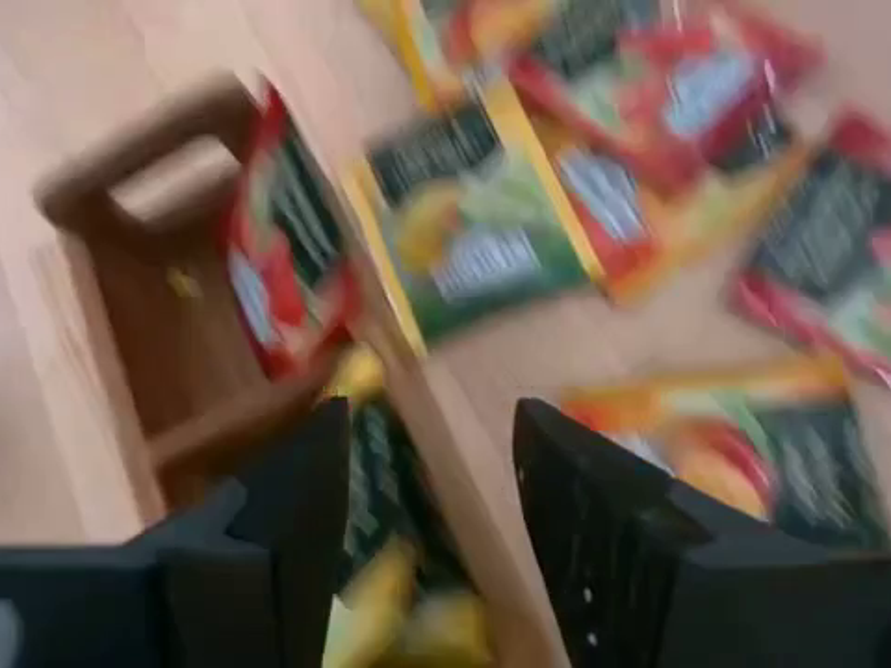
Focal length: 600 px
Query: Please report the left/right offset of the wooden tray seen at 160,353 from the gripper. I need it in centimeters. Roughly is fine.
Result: That's 8 cm to the left.
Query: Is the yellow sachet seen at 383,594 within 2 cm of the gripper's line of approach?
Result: no
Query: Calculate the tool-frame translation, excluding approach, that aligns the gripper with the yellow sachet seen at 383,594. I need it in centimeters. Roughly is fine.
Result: It's 1 cm to the left and 5 cm down in the gripper's frame.
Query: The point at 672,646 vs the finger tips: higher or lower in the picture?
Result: The point at 672,646 is lower in the picture.
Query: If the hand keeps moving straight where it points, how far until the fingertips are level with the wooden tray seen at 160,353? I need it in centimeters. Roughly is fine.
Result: About 8 cm, forward only.
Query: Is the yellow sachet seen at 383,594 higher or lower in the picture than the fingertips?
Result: The yellow sachet seen at 383,594 is lower in the picture.
